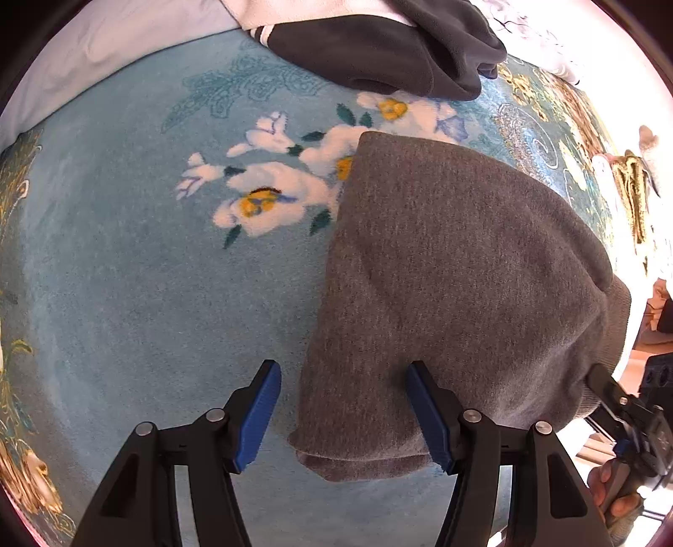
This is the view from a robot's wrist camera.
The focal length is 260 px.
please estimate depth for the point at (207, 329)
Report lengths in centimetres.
14

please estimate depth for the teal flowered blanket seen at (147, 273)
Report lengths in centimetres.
13

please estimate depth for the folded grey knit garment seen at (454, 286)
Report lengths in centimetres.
12

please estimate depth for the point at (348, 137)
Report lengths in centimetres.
16

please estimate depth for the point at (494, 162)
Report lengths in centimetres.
13

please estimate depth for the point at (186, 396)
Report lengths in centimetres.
13

